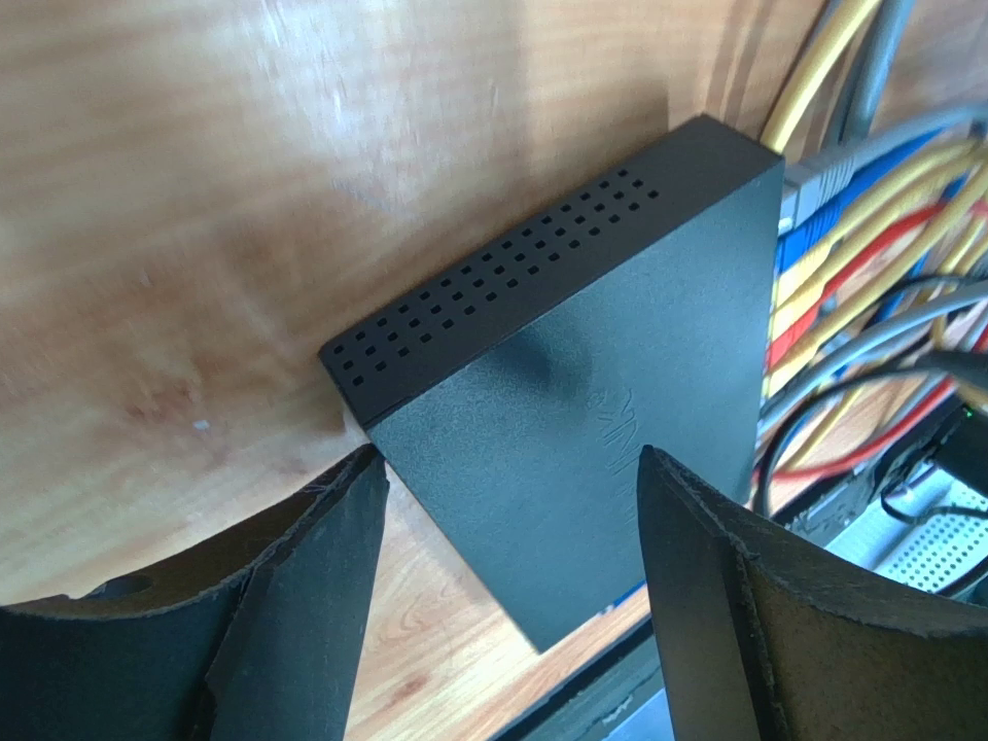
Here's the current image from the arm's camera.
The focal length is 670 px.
**Question:** Along the gripper's forward direction, how far do the fingertips have left to the switch at x=588, y=372? Use a full sentence.
**Answer:** The remaining forward travel before the fingers are even with the switch at x=588, y=372 is 0.015 meters.

**Question:** Work out how far left or right the switch at x=588, y=372 is from the claw. Use a full sentence.
**Answer:** I need to move sideways to line up with the switch at x=588, y=372, and the move is 0.017 meters right.

